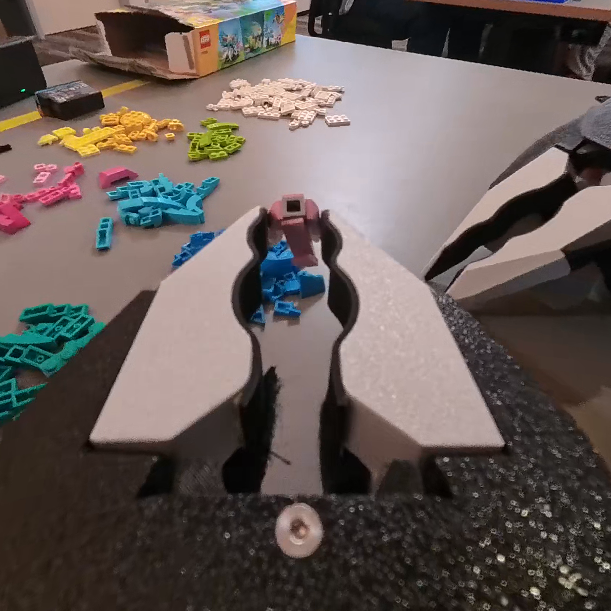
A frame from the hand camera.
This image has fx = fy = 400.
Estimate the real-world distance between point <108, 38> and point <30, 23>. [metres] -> About 3.841m apart.
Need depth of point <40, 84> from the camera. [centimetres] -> Somewhere near 44.7cm.
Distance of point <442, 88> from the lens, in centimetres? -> The camera is 49.1cm from point <442, 88>.
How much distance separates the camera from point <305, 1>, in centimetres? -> Its depth is about 390.9cm.
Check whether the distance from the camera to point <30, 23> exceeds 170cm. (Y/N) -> Y
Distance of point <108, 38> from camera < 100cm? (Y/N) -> Y
